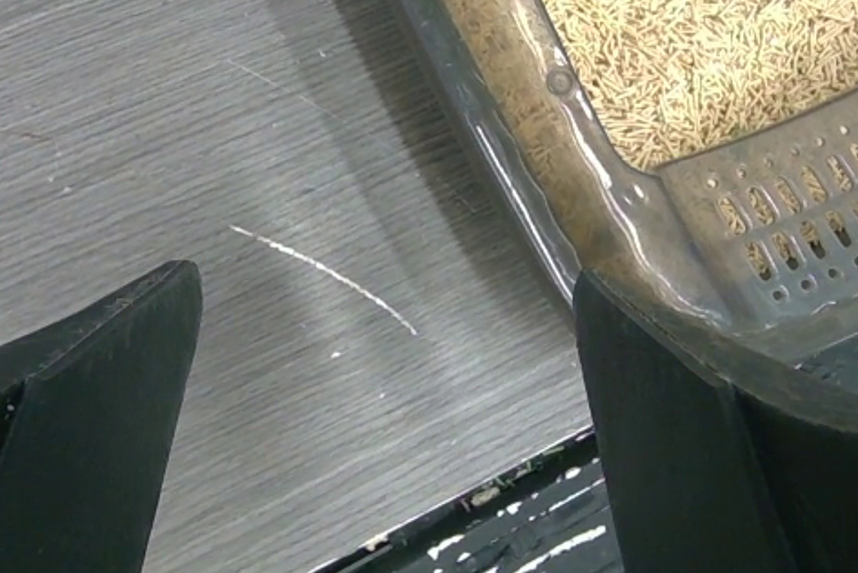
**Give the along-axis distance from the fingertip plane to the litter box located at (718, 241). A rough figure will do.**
0.04 meters or so.

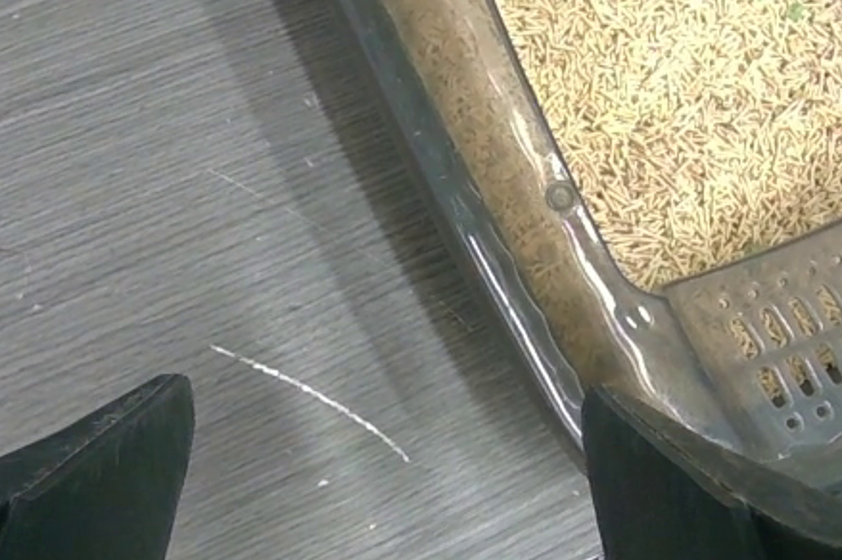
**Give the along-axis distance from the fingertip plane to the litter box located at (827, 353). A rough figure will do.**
0.04 meters or so.

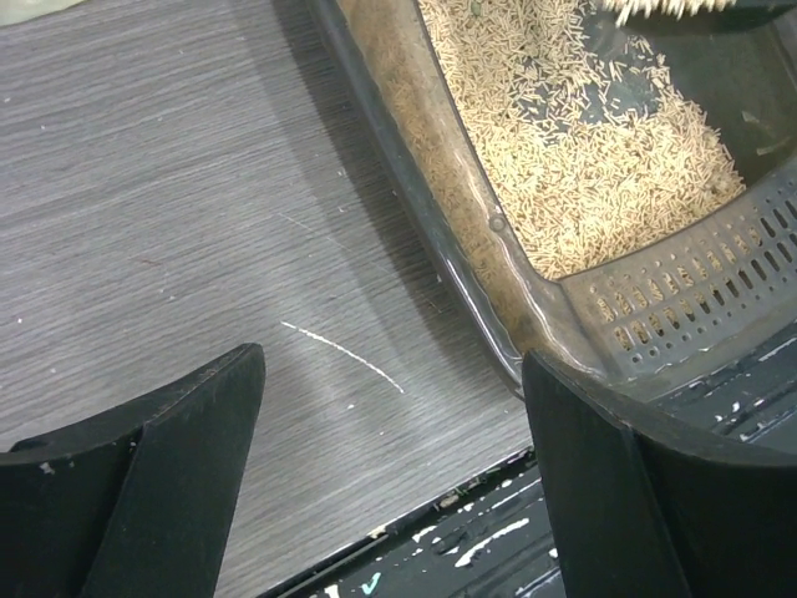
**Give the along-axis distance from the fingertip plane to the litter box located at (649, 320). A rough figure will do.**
0.06 meters or so.

